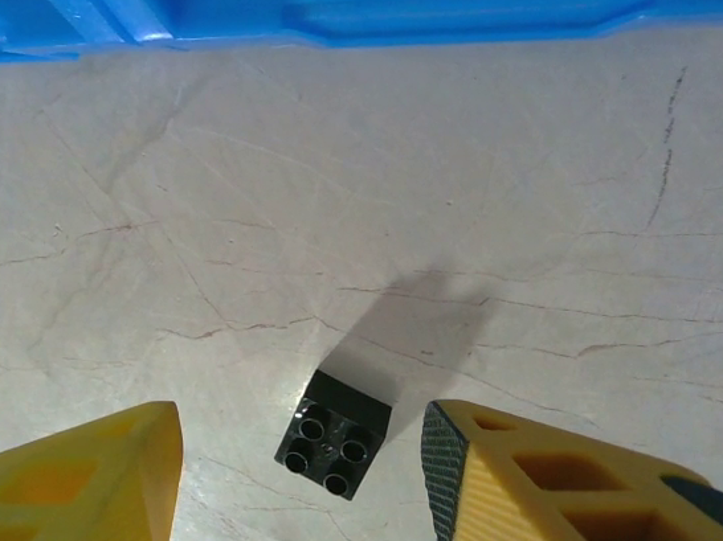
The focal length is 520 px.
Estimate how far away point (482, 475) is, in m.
0.067
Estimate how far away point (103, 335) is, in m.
0.226
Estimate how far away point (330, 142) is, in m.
0.178
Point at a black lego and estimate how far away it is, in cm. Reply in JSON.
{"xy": [335, 434], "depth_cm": 18.2}
